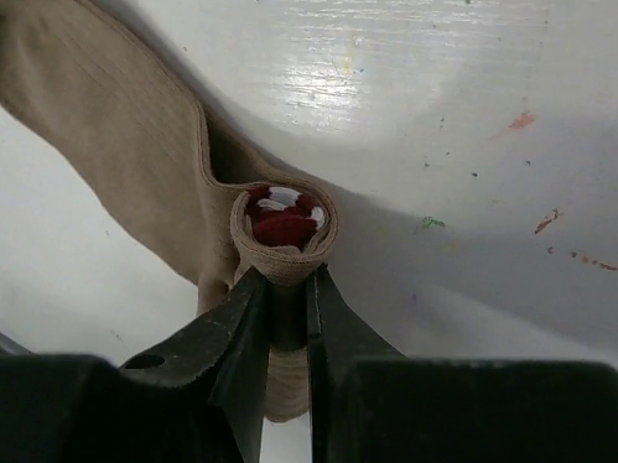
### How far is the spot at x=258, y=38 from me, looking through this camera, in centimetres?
14.0 centimetres.

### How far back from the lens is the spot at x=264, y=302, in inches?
4.8 inches.

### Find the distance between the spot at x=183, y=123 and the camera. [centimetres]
16.5 centimetres.

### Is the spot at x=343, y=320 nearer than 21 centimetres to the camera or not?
Yes.

